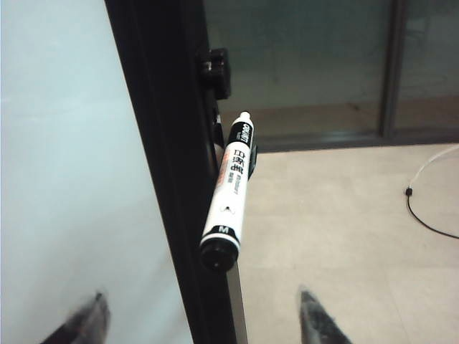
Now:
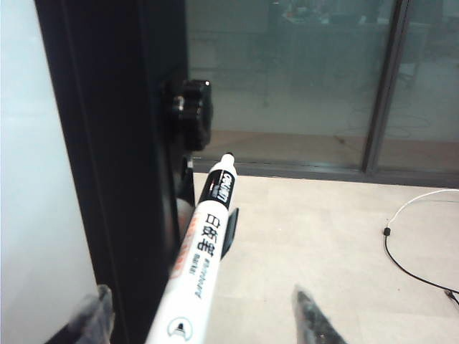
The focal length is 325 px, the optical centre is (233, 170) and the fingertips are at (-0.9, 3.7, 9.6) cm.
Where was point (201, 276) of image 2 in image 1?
[236, 183]
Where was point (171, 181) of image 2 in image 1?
[208, 125]
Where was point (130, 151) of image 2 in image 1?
[180, 103]
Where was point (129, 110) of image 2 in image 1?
[177, 73]
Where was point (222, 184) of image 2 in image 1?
[243, 131]
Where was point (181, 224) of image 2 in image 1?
[217, 158]
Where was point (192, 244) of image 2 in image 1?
[227, 167]
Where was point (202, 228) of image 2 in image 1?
[232, 158]
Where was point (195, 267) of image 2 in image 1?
[231, 179]
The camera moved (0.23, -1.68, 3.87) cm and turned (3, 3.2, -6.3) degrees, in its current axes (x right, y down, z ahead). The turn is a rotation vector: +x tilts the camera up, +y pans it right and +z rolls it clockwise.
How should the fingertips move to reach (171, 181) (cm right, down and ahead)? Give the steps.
Same point in image 1: (208, 125)
Lens distortion: small
With the camera's turn undone = (208, 125) rotated by (-3, -3.2, 6.3) degrees = (194, 139)
Shift in y = 139 - 181 = -42 px
Pixels from centre = 139 - 170 = -31 px
Depth = (focal length * move down - pixels from centre * move ahead) / shift = (325 * (-1.68) - (-31) * 3.87) / (-42) = (-546 - (-119.97)) / (-42) = -426.03 / (-42) = 10.1 cm
Right of the camera = (x - centre x) * depth / focal length = (171 - 233) * 10.1 / 325 = -1.9 cm
Down from the camera = (y - centre y) * depth / focal length = (181 - 170) * 10.1 / 325 = 0.3 cm
From the fingertips = (right, down, depth) - fingertips = (-1.9, 0.3, 10.1) - (-0.9, 3.7, 9.6) = (-1.0, -3.4, 0.5) cm
If I closed now, would that point be between the fingertips? no
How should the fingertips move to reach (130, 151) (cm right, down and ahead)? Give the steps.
Same point in image 1: (180, 103)
Lens distortion: small
With the camera's turn undone = (180, 103) rotated by (-3, -3.2, 6.3) degrees = (169, 114)
Shift in x = 169 - 130 = 39 px
Pixels from centre = 169 - 233 = -64 px
Depth = (focal length * move right - pixels from centre * move ahead) / shift = (325 * 0.23 - (-64) * 3.87) / 39 = (74.75 - (-247.68)) / 39 = 322.43 / 39 = 8.3 cm
Right of the camera = (x - centre x) * depth / focal length = (130 - 233) * 8.3 / 325 = -2.6 cm
Down from the camera = (y - centre y) * depth / focal length = (151 - 170) * 8.3 / 325 = -0.5 cm
From the fingertips = (right, down, depth) - fingertips = (-2.6, -0.5, 8.3) - (-0.9, 3.7, 9.6) = (-1.7, -4.2, -1.3) cm
If I closed now, would that point be between the fingertips? no
